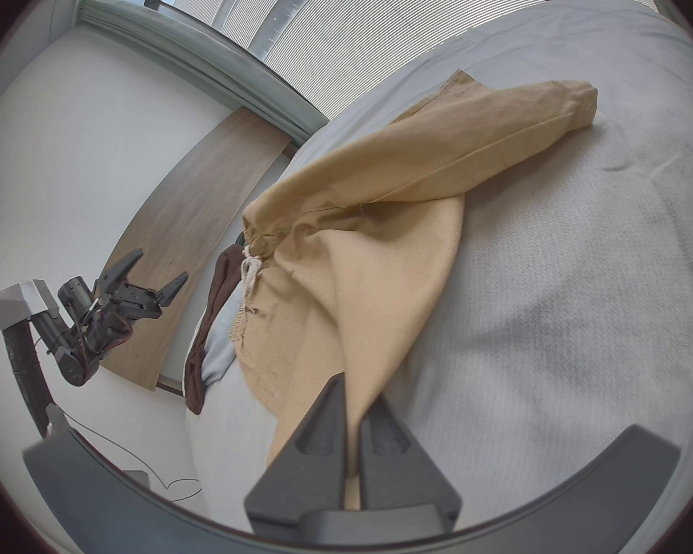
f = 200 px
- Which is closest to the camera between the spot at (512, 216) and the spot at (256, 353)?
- Should be the spot at (512, 216).
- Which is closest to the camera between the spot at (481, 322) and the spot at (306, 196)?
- Should be the spot at (481, 322).
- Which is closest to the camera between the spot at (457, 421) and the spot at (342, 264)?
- Should be the spot at (457, 421).
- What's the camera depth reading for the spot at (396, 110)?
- Around 29.8 centimetres.
